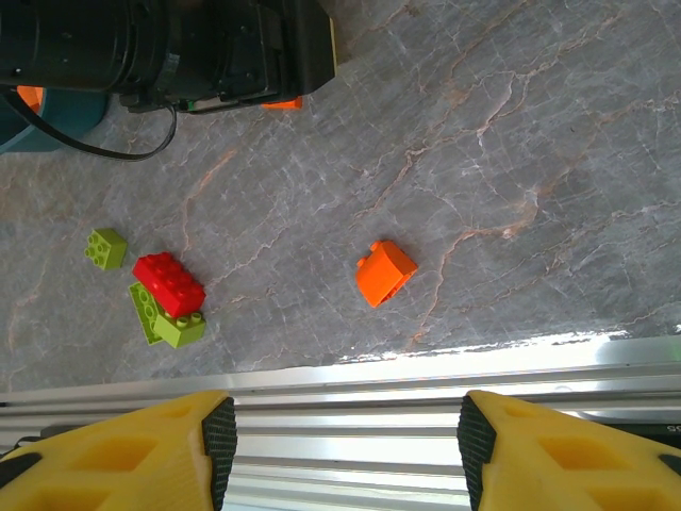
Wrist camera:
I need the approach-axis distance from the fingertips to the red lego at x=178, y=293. around 24.5 cm
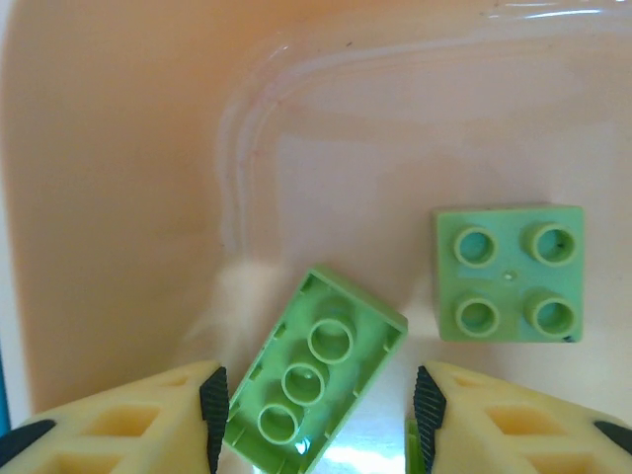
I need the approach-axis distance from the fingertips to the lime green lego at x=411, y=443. around 0.5 cm
